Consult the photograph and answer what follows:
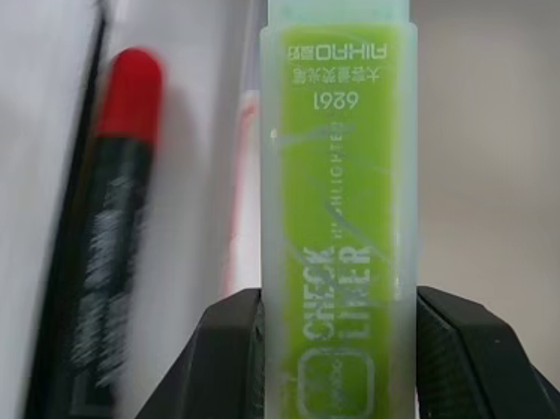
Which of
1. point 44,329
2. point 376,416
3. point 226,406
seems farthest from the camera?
point 44,329

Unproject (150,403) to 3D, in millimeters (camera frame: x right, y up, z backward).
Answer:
(-15, -23, -69)

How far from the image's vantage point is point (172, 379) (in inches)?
2.84

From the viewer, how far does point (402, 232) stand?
0.291ft

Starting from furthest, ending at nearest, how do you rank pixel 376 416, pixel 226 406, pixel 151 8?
pixel 151 8
pixel 376 416
pixel 226 406

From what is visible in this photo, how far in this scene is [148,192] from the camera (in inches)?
6.83

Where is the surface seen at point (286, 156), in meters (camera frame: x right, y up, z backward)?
(0.001, 0.008, -0.091)

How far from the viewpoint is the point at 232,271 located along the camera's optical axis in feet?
0.572

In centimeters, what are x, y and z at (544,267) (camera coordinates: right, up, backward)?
(8.2, -1.8, -18.0)

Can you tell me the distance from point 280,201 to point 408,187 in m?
0.019

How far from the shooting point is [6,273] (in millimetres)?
143

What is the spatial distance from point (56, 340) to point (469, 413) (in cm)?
11.8

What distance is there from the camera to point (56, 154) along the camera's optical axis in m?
0.164

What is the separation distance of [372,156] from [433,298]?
24 millimetres

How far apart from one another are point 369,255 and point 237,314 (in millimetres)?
21

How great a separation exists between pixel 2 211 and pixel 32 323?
2.9 centimetres

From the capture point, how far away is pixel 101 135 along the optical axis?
17.1 cm

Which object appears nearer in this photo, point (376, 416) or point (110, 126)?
point (376, 416)

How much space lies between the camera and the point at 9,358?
140 mm

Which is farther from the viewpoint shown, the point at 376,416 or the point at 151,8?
the point at 151,8

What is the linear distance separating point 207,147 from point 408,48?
0.103 m

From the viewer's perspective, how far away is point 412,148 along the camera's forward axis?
9.2cm

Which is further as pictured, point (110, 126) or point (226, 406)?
point (110, 126)
